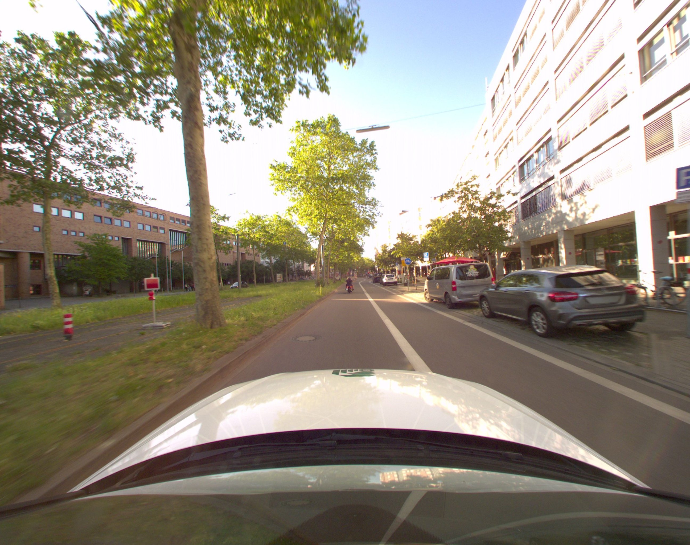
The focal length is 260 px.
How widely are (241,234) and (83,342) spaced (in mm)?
33016

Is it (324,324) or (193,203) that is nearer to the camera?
(193,203)

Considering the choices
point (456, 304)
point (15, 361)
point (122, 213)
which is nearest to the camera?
point (15, 361)

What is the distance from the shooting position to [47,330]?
10.2 meters

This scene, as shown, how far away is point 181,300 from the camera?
1879 cm

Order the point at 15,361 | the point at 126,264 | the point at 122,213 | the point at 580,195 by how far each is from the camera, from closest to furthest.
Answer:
the point at 15,361 < the point at 580,195 < the point at 122,213 < the point at 126,264

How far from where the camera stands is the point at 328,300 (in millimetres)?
17187

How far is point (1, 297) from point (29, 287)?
28971 mm

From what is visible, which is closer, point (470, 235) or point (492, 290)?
point (492, 290)

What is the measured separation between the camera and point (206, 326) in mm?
6330

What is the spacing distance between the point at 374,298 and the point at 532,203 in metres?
15.7

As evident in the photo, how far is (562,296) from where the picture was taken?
523cm

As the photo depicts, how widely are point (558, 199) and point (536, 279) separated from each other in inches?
615

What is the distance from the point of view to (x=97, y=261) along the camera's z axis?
121 feet

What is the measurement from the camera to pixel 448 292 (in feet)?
36.2

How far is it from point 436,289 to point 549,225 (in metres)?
12.5

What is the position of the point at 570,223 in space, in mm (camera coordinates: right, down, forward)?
(13737, -2922, 16044)

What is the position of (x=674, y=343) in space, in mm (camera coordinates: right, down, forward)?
(5867, 1297, 4657)

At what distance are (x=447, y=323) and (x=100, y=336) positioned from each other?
11.2 m

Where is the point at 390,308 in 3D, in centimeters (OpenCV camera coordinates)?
(192, 174, 1217)

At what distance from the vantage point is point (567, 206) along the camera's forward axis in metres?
16.3

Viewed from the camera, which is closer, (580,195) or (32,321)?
(32,321)

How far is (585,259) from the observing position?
18.7m
